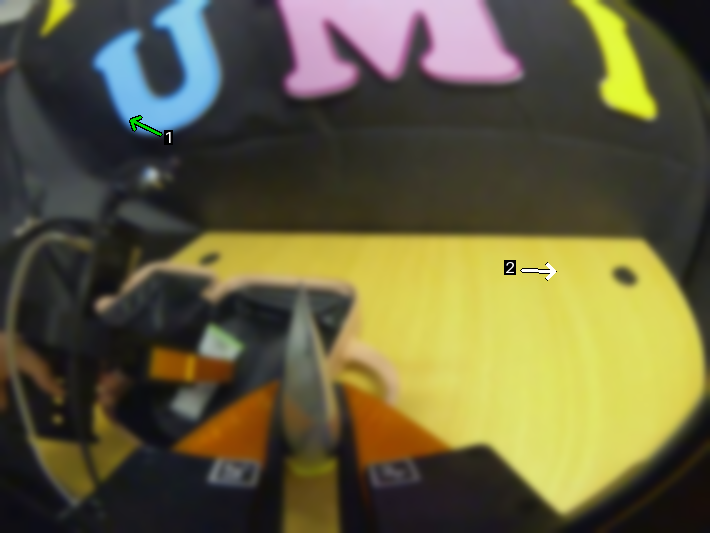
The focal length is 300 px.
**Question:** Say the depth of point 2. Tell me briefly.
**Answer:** The camera depth at point 2 is 44.3 centimeters.

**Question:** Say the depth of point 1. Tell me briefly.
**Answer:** Looking through the camera, point 1 is about 42.0 centimeters away.

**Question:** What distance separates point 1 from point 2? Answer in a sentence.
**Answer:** The actual distance between point 1 and point 2 is close to 89.6 centimeters.

